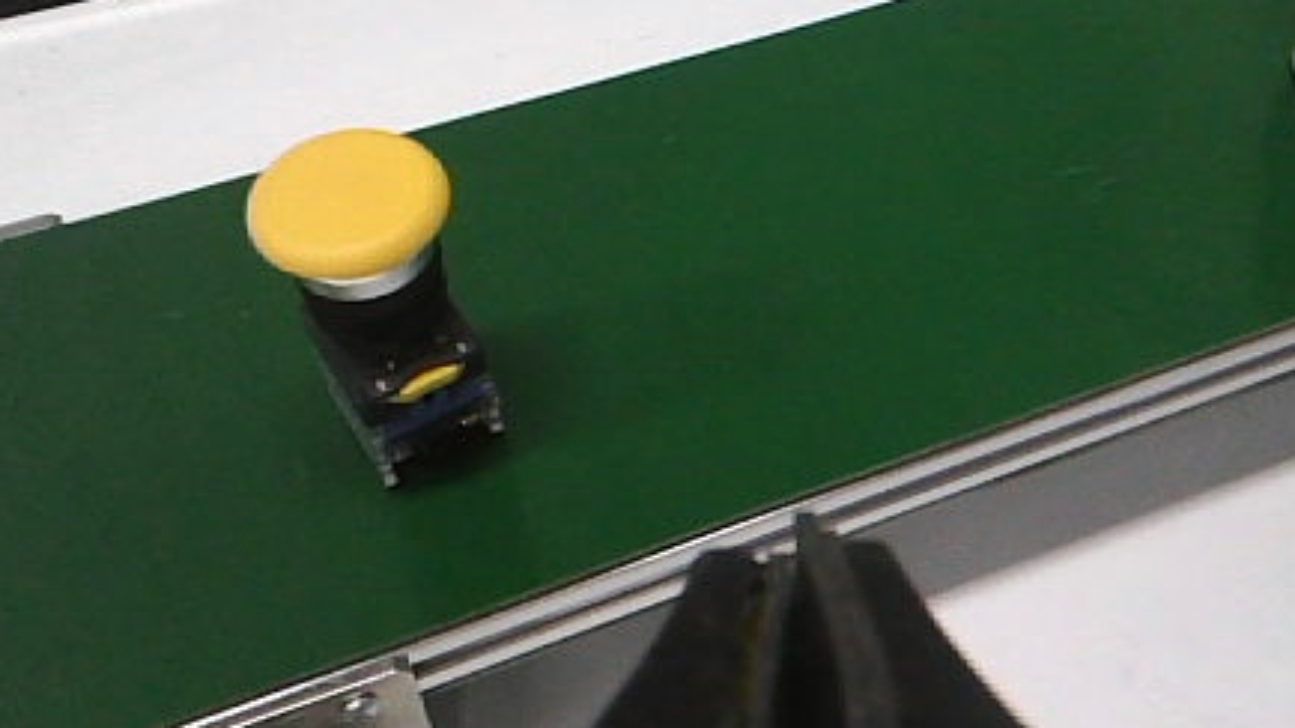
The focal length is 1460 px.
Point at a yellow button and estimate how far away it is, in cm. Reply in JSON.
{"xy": [347, 207], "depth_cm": 27.4}
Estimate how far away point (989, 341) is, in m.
0.352
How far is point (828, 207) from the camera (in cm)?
38.1
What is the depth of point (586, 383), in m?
0.345
